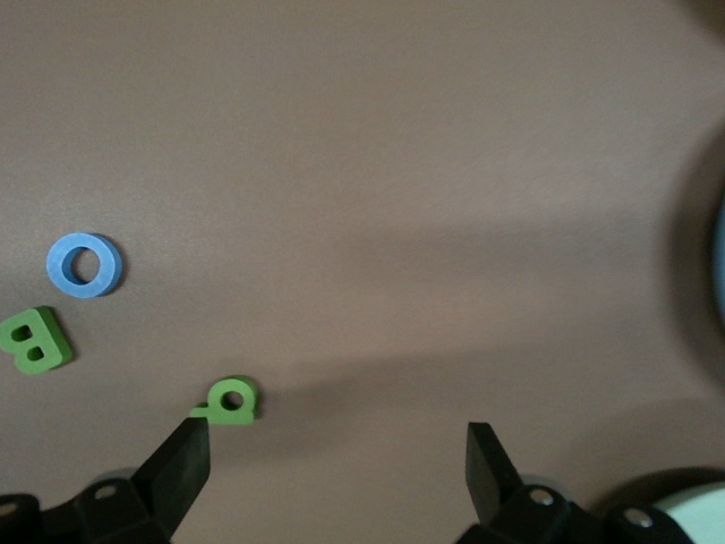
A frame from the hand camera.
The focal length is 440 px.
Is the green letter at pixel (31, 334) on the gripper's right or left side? left
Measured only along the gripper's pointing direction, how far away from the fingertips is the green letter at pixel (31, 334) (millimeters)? 61
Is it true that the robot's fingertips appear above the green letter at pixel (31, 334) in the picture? no
